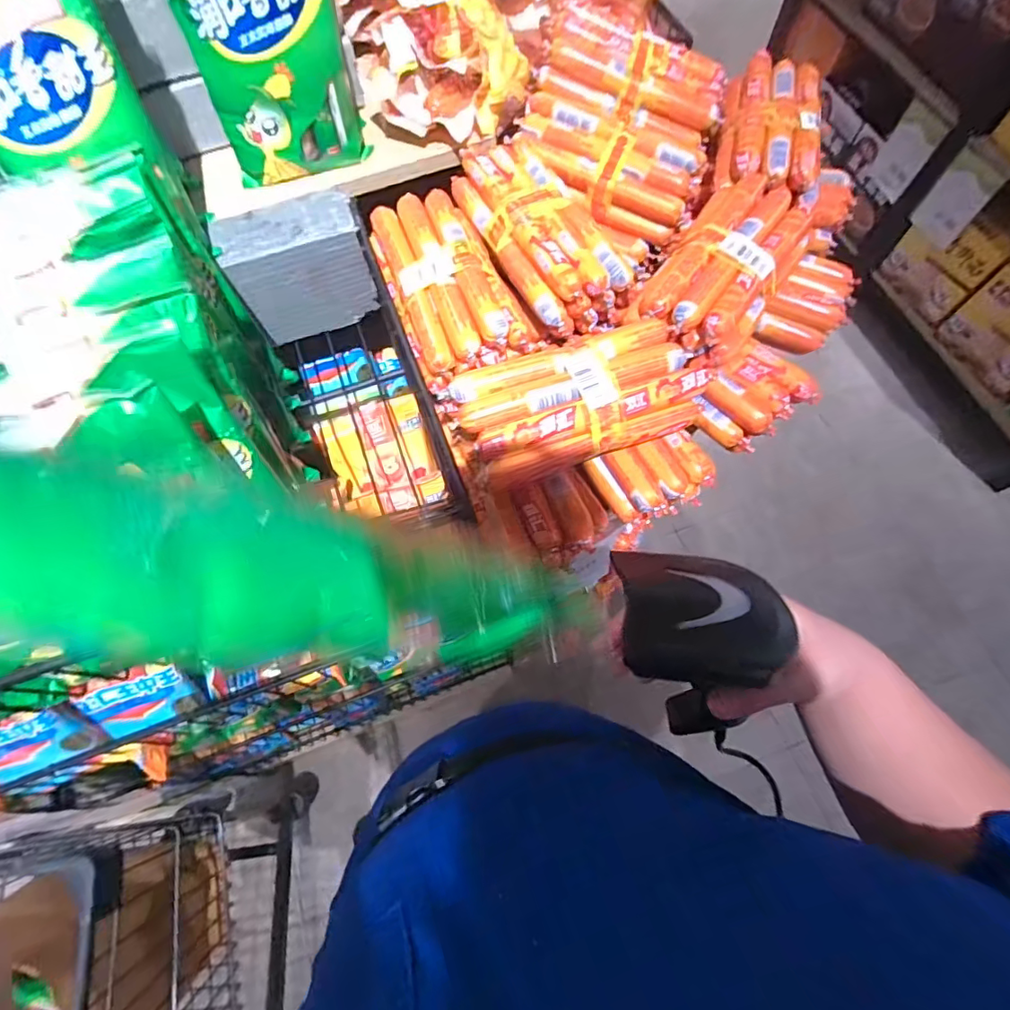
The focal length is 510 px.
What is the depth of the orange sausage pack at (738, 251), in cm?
38.0
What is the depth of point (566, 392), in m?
0.320
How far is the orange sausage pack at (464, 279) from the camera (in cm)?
37.8
